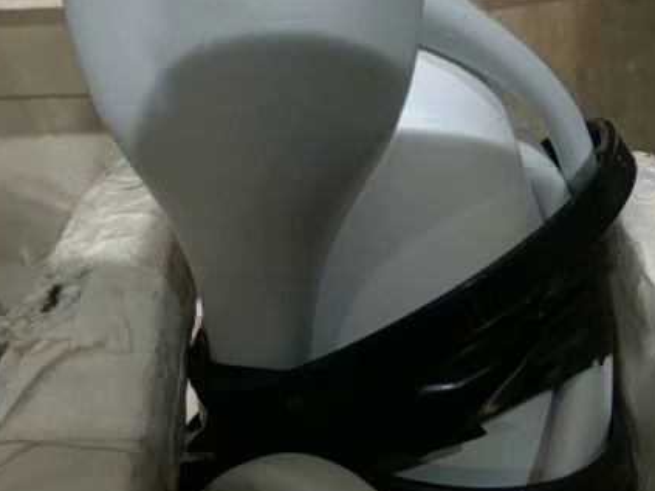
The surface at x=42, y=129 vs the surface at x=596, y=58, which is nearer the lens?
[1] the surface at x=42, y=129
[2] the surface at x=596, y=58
2
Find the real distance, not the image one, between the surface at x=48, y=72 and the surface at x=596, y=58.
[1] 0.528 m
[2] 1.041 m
1
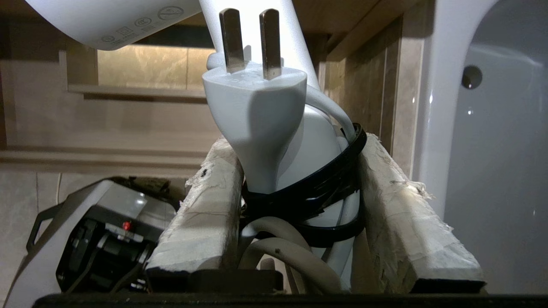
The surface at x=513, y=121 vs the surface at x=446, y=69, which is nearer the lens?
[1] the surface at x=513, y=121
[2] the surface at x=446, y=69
2
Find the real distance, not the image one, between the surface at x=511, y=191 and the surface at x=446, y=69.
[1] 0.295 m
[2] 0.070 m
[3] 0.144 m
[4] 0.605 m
4
